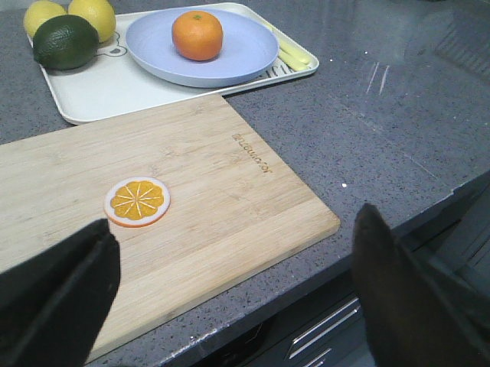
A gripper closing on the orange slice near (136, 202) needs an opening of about 0.06 metres.
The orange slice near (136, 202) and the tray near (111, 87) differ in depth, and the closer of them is the orange slice.
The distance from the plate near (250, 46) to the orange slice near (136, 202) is 0.36 metres.
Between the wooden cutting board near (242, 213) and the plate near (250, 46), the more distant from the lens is the plate.
